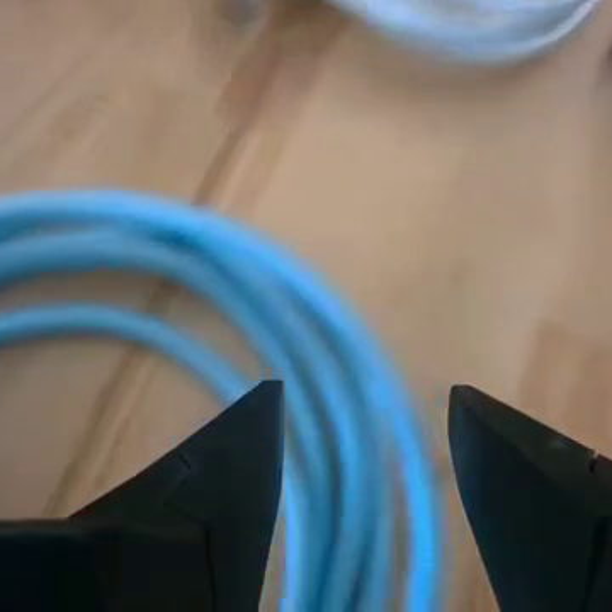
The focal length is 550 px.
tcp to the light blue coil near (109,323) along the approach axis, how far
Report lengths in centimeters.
3.1cm

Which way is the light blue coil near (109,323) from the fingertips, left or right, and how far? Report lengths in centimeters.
left: 6.2cm

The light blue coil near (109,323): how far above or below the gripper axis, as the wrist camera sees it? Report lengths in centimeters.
up: 0.6cm

